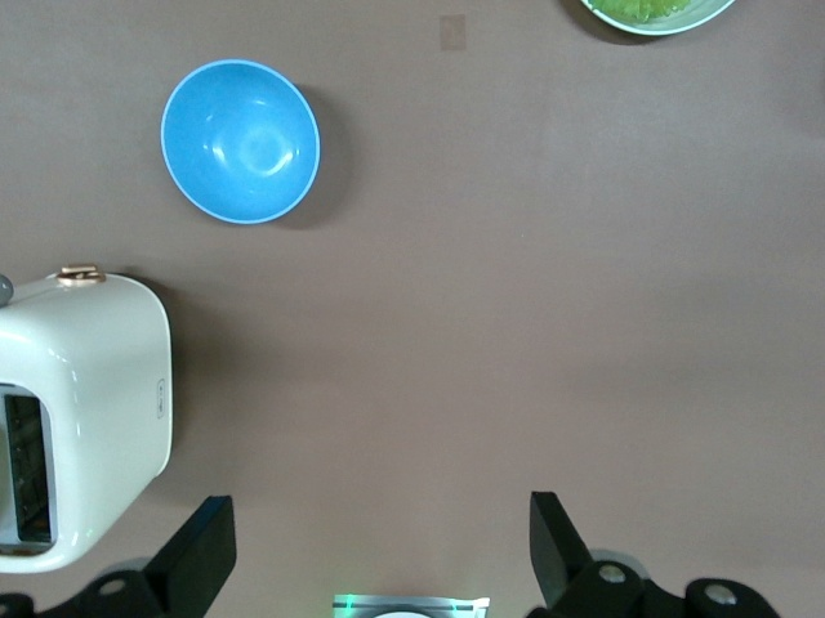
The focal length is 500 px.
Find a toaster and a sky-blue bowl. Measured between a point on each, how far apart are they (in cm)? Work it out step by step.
Toaster: pixel (84, 331), depth ~ 38.9 cm
Sky-blue bowl: pixel (239, 128), depth ~ 46.0 cm
Offset across the image ~ 21.0 cm
Depth offset = 46.0 - 38.9 = 7.1 cm
Total distance = sqrt(offset across the image**2 + depth offset**2) = sqrt(21.0**2 + 7.1**2) = 22.2 cm
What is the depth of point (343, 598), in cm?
61.6
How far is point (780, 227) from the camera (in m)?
0.515
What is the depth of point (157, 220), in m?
0.491
